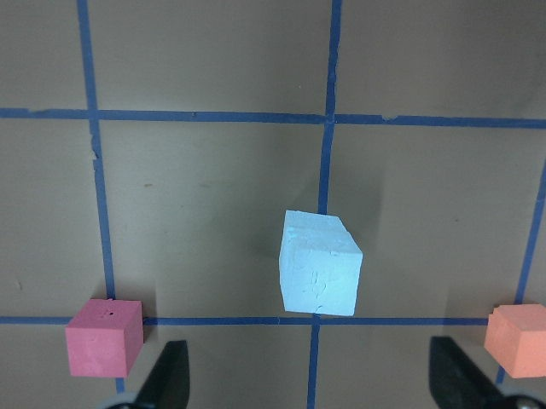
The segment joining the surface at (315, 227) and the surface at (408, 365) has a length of 24.6 centimeters.
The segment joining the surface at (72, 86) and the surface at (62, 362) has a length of 32.6 centimeters.
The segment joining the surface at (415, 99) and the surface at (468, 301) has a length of 24.9 centimeters.
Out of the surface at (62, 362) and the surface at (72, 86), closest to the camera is the surface at (72, 86).
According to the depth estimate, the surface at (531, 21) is 38.9 centimeters from the camera.
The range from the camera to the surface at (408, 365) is 49.5 centimeters.
